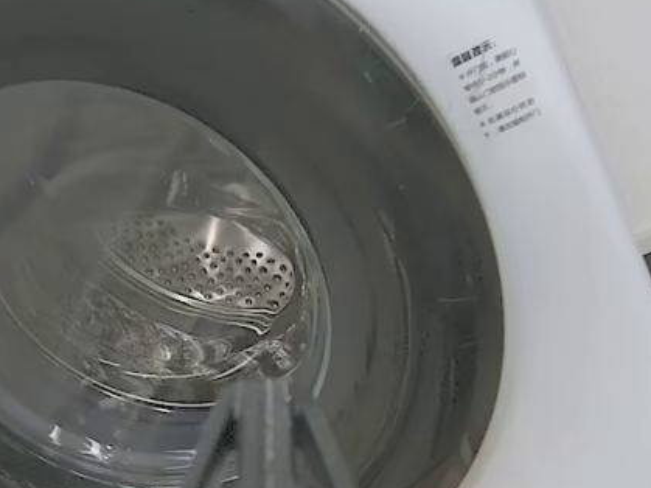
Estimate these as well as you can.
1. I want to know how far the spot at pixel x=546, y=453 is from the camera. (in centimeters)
50.2 centimeters
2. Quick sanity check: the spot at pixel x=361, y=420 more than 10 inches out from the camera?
yes
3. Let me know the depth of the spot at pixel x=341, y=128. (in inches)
15.5 inches
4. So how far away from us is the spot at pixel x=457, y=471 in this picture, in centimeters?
46.8 centimeters
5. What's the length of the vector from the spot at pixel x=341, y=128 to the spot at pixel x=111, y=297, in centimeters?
25.4 centimeters
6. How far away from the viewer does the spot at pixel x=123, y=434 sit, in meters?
0.600 meters
